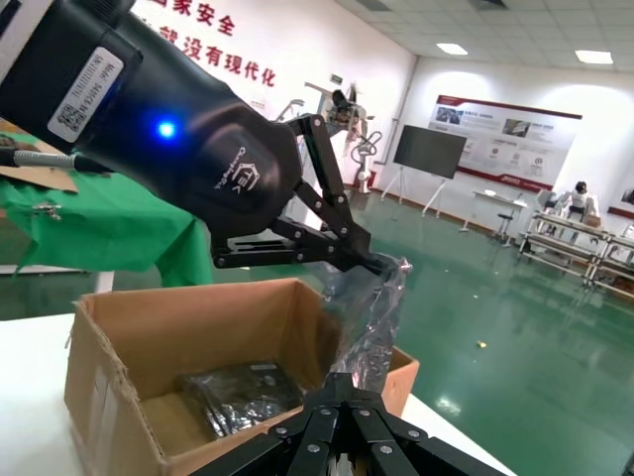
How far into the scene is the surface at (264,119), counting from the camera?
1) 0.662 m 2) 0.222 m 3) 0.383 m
2
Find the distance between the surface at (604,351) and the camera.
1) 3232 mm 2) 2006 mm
1
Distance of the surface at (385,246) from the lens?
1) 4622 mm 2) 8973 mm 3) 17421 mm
1
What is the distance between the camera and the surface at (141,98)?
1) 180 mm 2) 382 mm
1
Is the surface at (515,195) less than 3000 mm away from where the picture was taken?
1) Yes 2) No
2
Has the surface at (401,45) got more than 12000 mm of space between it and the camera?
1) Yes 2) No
2
